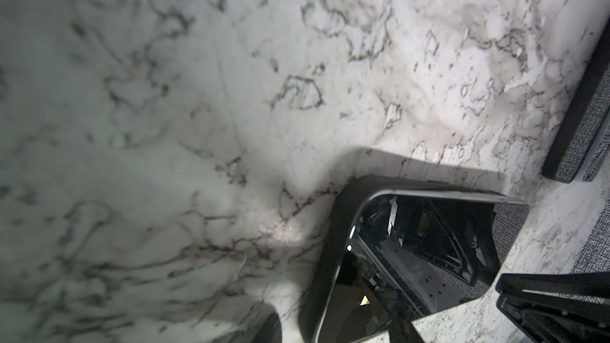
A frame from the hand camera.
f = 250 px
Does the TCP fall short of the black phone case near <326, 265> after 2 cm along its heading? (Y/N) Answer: N
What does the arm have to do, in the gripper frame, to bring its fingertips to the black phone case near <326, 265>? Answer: 0.2 cm to the left, 2.1 cm up, 1.0 cm forward
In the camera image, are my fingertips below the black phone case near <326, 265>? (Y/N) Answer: Y
